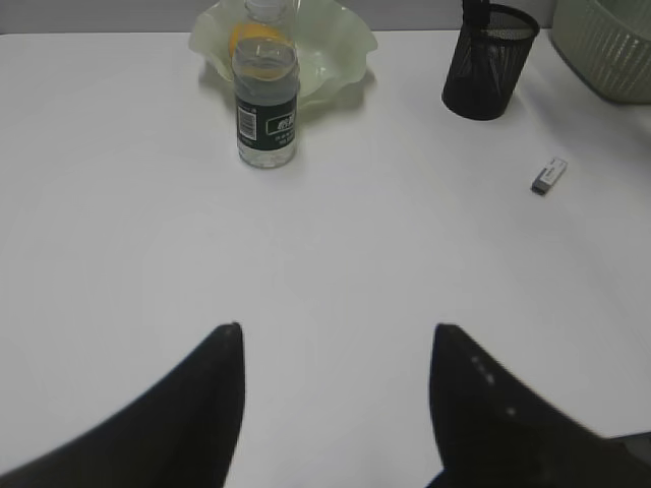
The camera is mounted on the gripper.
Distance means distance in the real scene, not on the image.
Tell me the distance between point (259,318) and point (179,207).
=> Roughly 0.141 m.
Nearer to camera: point (429,240), or point (259,318)?
=> The nearer one is point (259,318).
What distance is there between point (160,108) and point (319,269)?
=> Approximately 0.278 m.
